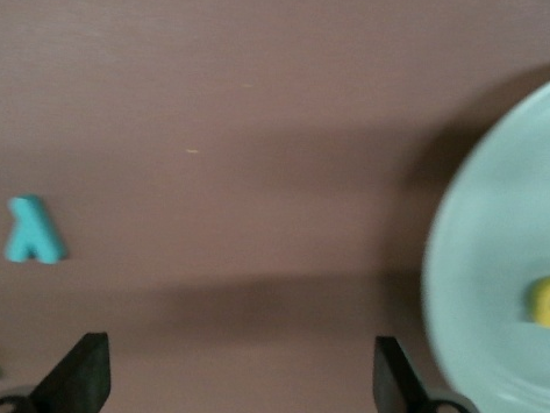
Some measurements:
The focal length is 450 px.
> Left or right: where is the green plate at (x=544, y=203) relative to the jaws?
Right.
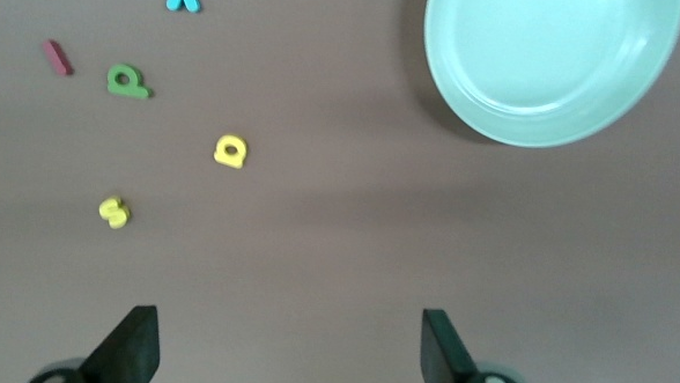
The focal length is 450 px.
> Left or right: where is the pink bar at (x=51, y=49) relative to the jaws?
Left.
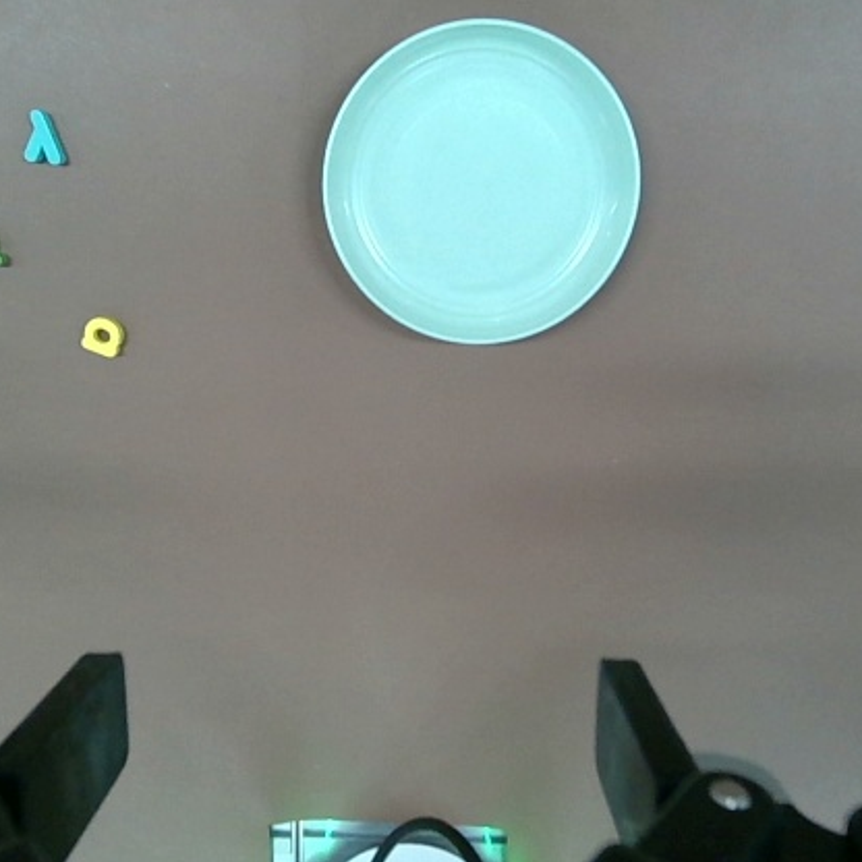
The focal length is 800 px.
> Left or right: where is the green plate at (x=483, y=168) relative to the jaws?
Right.
